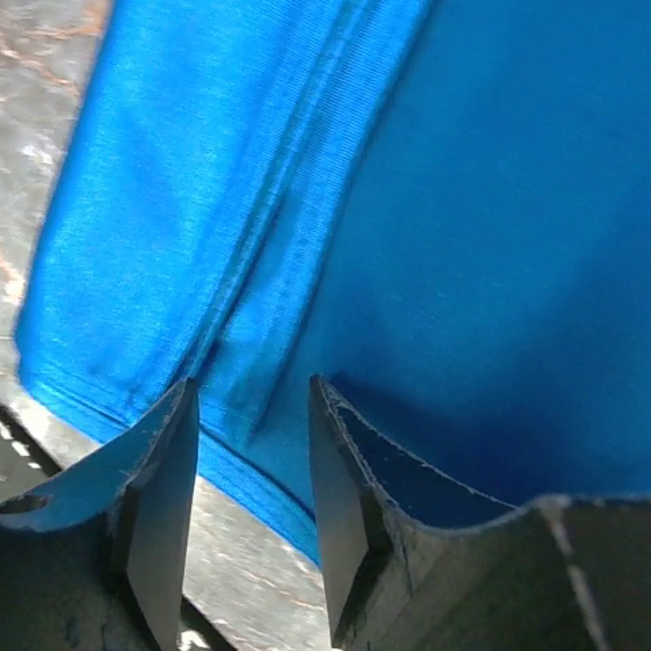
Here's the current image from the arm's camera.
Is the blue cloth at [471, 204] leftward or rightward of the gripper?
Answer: Right
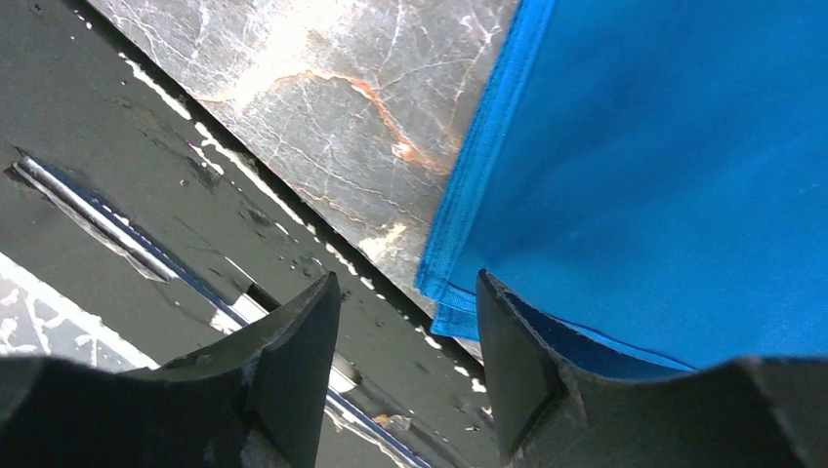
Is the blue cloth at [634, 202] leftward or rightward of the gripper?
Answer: Right
